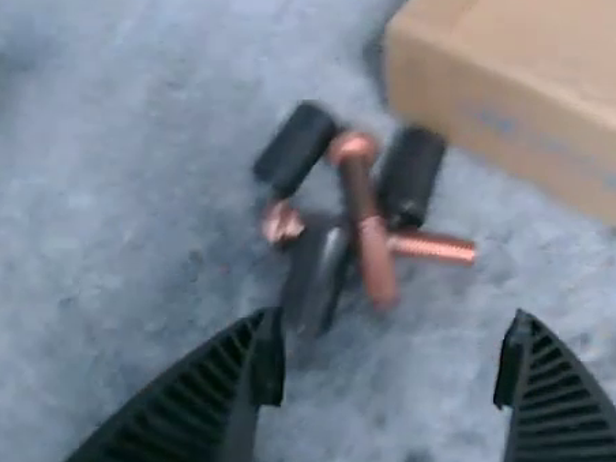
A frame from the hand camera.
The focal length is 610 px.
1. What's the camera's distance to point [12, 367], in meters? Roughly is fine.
0.21 m
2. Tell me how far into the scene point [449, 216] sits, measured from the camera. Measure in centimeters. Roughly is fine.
22 cm
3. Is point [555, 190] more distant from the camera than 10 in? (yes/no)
no
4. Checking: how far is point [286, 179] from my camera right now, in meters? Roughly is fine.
0.22 m
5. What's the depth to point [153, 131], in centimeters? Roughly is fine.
25 cm
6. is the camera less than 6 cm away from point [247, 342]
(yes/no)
no
